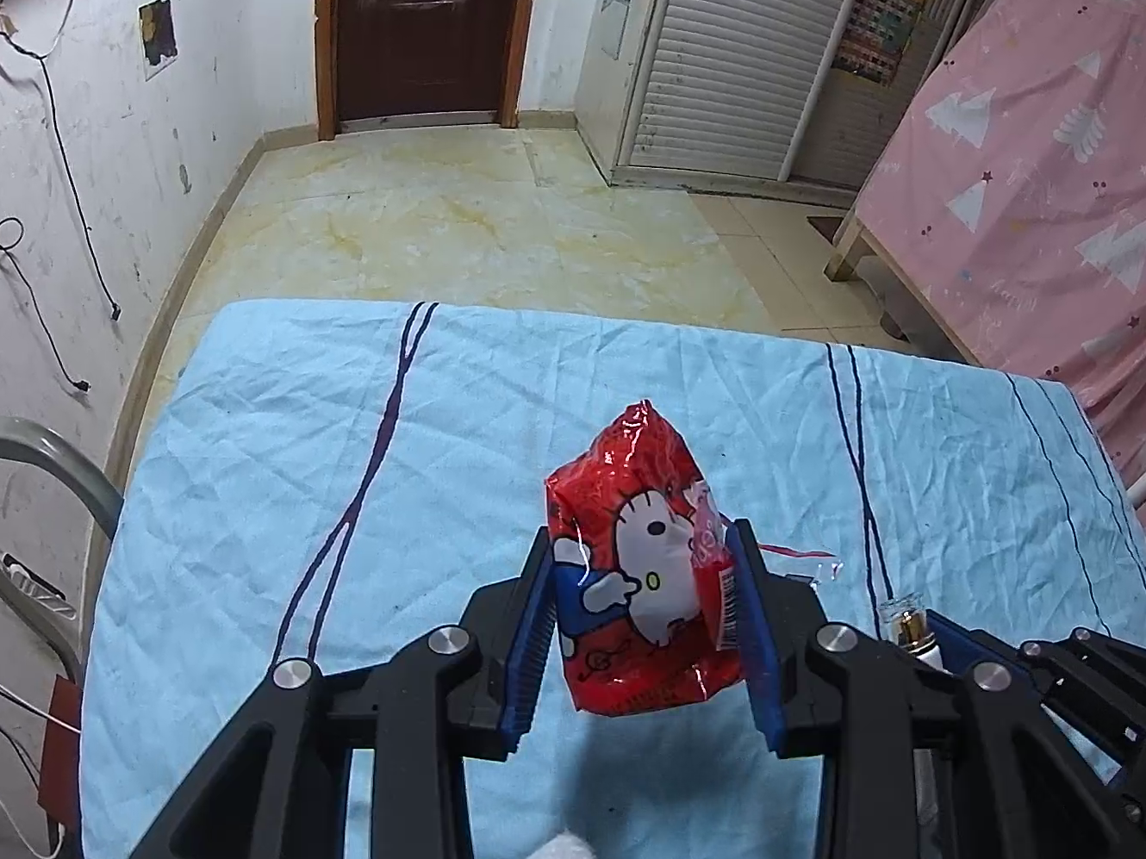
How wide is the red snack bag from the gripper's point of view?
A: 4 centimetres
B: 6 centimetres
A

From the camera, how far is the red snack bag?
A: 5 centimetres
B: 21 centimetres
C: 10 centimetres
C

